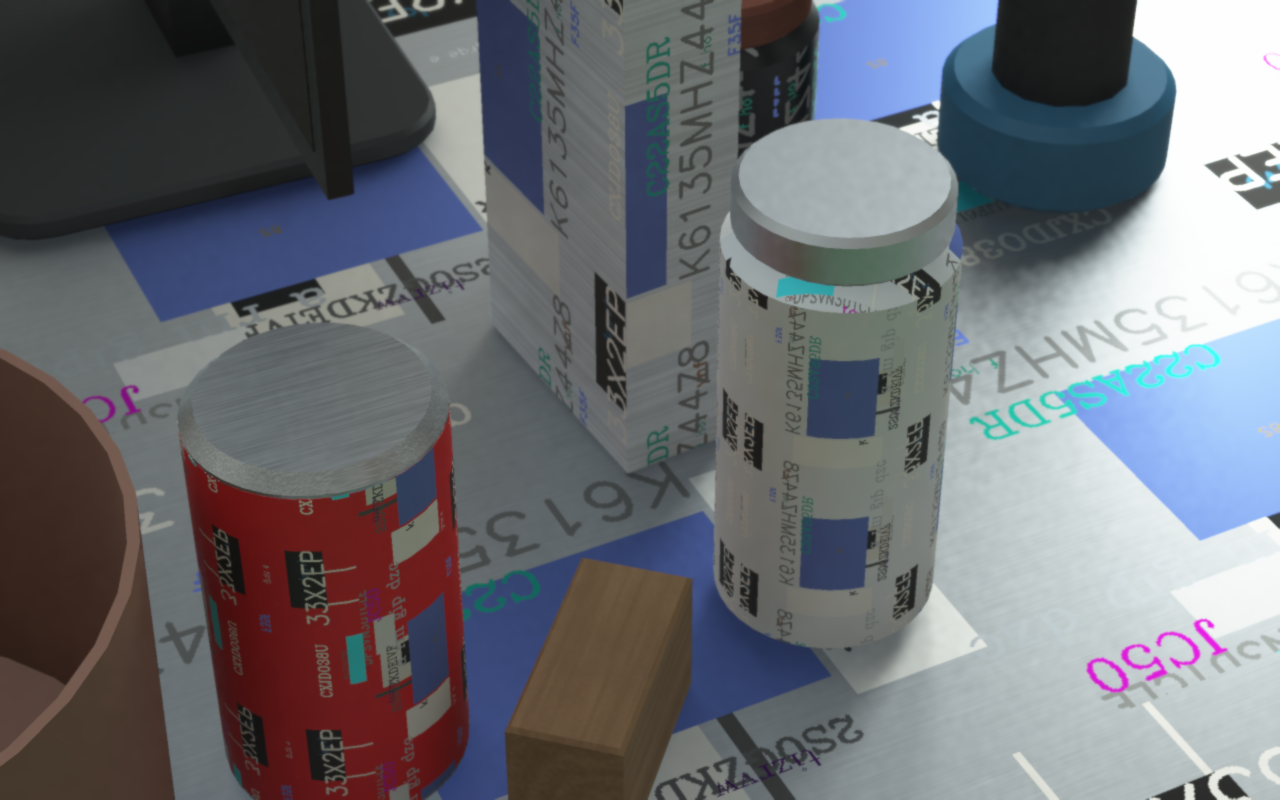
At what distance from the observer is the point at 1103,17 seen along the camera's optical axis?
88.1cm

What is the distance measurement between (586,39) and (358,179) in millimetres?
219

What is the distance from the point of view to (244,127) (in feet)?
3.08

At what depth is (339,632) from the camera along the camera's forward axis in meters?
0.65

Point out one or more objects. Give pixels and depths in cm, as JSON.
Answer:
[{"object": "jar", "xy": [834, 380], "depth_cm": 67.9}]

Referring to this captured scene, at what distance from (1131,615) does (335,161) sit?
261 millimetres

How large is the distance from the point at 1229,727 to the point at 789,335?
6.68 inches

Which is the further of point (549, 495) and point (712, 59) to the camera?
point (549, 495)

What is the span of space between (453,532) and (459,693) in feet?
0.17

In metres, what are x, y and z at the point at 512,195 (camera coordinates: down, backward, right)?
(-0.063, -0.813, -0.039)

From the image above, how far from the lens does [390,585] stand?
0.65 m

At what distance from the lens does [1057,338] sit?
85.8cm

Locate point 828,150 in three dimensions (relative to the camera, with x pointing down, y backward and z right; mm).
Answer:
(-65, -686, 49)

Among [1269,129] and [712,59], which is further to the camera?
[1269,129]

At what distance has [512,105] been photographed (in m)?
0.79

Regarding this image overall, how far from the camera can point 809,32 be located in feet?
2.80

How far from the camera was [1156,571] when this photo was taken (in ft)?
2.53

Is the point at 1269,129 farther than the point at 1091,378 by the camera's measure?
Yes
